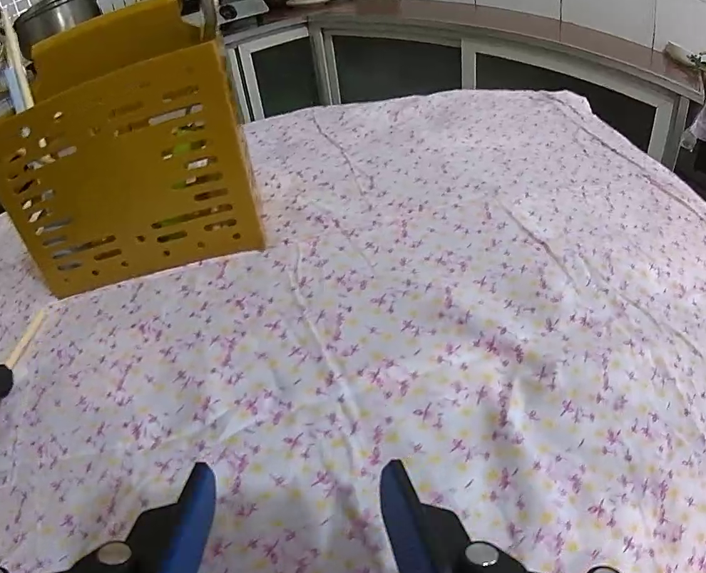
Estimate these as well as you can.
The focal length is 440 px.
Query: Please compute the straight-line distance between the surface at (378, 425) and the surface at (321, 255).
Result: It's about 4.5 inches.
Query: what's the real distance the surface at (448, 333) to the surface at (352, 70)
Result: Close to 50.6 inches.
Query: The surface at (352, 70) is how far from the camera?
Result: It's 50.2 inches away.
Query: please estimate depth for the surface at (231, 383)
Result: The depth is 7.5 inches.
